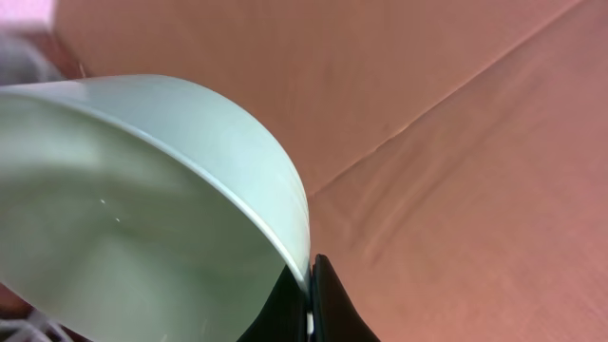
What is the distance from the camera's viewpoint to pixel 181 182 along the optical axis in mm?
127

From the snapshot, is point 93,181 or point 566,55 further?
point 566,55

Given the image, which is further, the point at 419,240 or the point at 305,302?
the point at 419,240

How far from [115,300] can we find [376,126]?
241 millimetres

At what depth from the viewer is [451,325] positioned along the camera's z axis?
36.0 centimetres

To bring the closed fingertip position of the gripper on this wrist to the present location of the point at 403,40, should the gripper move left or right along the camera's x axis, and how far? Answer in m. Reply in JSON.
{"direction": "right", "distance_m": 0.084}

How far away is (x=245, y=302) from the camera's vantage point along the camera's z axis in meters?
0.13

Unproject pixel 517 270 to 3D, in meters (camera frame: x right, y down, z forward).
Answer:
(0.210, 0.098, 0.297)

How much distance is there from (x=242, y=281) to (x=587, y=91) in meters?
0.27

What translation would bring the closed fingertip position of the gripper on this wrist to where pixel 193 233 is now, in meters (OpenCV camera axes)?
(-0.048, -0.006, 0.044)

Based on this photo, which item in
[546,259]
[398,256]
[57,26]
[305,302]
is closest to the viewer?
[305,302]

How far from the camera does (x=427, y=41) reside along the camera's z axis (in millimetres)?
244

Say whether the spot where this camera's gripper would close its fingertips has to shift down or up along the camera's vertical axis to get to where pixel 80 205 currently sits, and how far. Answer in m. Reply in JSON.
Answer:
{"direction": "up", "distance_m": 0.020}

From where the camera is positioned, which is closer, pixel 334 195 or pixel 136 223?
pixel 136 223

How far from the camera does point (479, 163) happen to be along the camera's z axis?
0.880 feet

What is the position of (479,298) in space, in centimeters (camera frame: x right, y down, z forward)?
(19.2, 13.9, 32.9)

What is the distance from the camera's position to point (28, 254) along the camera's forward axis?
0.12 m

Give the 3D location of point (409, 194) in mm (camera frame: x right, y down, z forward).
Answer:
(109, 25, 308)

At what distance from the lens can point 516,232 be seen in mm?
281

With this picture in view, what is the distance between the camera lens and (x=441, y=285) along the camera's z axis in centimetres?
34.1

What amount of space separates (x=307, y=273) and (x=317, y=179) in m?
0.27

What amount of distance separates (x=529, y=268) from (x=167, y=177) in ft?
1.08

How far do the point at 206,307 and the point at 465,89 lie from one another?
24.3cm

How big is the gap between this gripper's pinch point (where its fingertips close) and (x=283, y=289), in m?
0.03

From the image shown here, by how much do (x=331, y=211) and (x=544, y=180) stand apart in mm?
201

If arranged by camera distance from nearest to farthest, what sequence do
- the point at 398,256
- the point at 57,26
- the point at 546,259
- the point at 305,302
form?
the point at 305,302, the point at 546,259, the point at 398,256, the point at 57,26

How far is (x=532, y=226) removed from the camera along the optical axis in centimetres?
27.3
